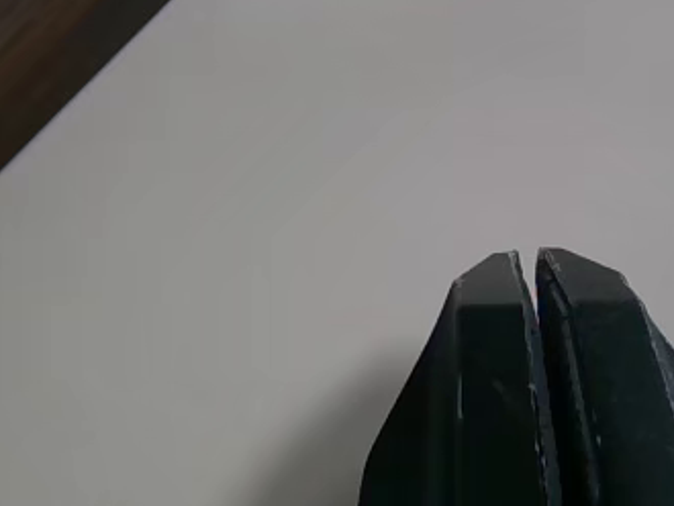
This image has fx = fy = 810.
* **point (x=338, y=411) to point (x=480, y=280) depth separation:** 3.7 centimeters
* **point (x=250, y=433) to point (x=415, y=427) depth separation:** 5.0 centimeters
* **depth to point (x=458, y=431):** 6.5 centimeters
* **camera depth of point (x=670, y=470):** 5.9 centimeters
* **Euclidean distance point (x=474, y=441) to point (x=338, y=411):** 5.8 centimeters
